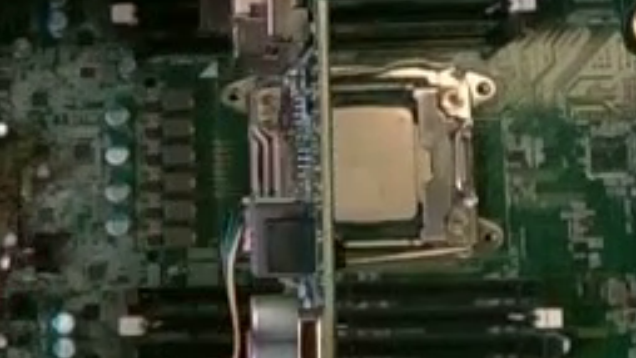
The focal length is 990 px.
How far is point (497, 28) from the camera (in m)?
0.370
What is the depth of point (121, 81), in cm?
38.2
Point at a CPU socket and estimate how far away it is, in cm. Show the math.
Position in the image: (404, 116)
Edge pixels: (410, 65), (418, 250)
Size in pixels = sqrt((418 - 410)**2 + (250 - 65)**2) = 185 px
Real size ~ 7.0 cm
Depth = focal length * real size / size in pixels = 990 * 7.0 / 185 = 37.5 cm
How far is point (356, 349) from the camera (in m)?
0.362
